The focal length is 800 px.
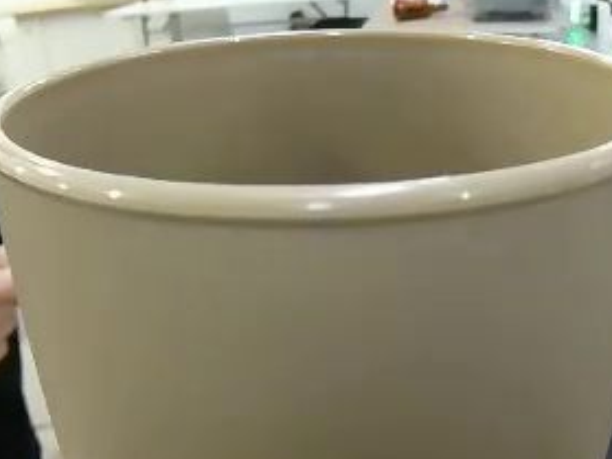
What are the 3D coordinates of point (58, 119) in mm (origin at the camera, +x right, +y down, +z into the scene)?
(-32, -14, 101)

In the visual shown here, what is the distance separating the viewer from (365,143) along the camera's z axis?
0.126 m

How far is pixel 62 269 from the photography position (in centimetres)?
6.9

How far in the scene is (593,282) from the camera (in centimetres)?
7.0

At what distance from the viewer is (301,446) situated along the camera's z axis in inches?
2.69

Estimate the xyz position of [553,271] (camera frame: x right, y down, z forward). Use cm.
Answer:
(2.1, 0.4, 6.6)

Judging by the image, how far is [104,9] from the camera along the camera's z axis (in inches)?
160.99

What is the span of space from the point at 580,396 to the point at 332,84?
0.066 meters

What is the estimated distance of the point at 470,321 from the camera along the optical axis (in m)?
0.065

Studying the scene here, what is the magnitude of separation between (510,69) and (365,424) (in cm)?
6.5

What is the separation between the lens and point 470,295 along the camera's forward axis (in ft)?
0.209

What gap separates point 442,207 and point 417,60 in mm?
66

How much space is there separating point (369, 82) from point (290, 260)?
69 mm

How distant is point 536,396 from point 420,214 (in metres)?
0.024

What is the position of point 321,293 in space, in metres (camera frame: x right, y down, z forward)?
(0.001, 0.005, 0.062)

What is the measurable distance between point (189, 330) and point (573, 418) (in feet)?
0.132

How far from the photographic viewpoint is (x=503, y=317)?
66 mm

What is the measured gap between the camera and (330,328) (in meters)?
0.063
